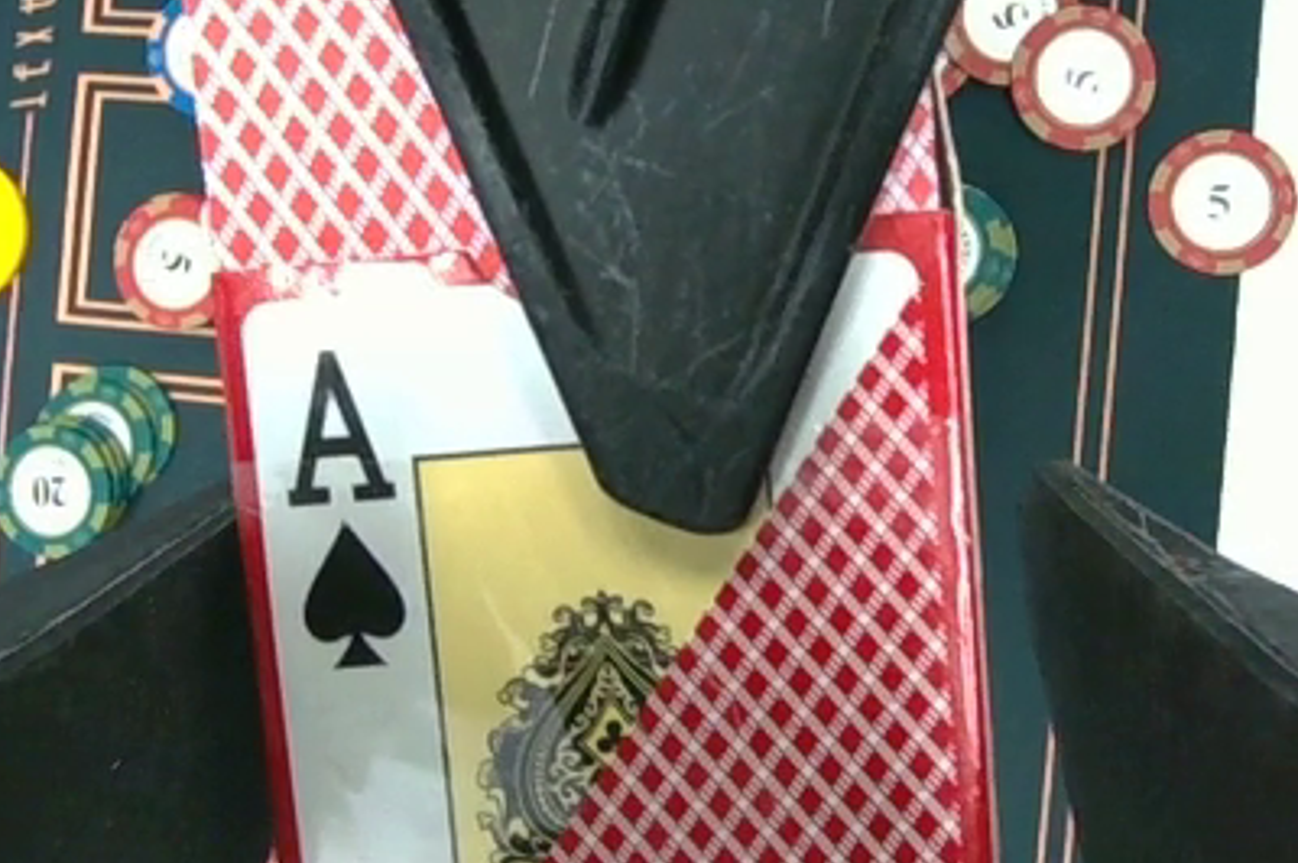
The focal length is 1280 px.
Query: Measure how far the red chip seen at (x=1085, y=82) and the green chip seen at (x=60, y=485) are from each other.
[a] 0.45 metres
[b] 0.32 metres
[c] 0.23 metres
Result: b
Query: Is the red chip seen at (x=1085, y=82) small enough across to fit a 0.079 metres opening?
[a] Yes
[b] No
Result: a
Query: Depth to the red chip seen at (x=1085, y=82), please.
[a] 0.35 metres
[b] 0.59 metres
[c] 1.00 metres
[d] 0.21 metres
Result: a
